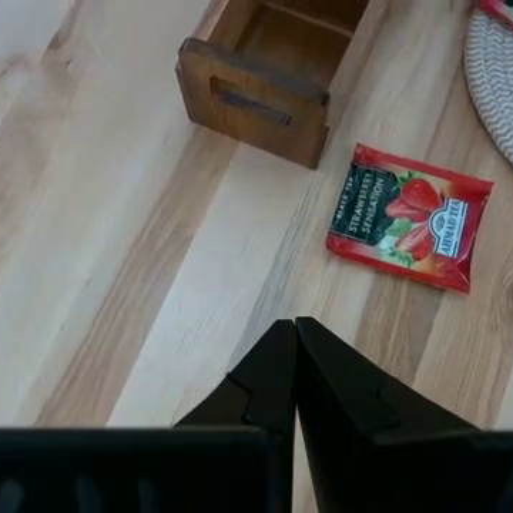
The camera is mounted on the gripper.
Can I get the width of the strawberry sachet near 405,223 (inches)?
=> about 2.8 in
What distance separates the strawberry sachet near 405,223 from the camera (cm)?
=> about 24.0 cm
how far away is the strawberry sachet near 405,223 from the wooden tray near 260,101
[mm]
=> about 97 mm
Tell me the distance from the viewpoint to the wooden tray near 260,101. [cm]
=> about 21.4 cm
